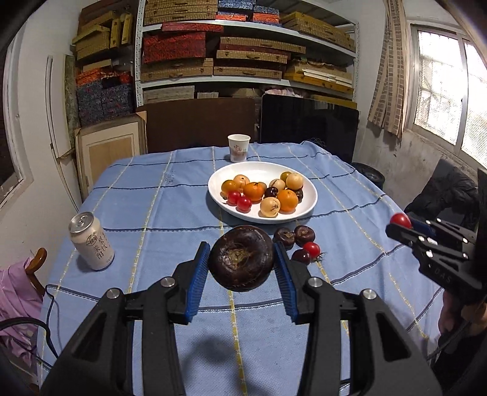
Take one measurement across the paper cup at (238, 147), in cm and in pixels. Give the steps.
Actual size: about 5.9 cm
Edges: (229, 149), (247, 146)
Apparent size = sqrt((247 - 229)^2 + (149 - 146)^2) = 18 px
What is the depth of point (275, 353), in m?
0.171
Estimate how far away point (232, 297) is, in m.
0.241
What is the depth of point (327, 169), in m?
0.598
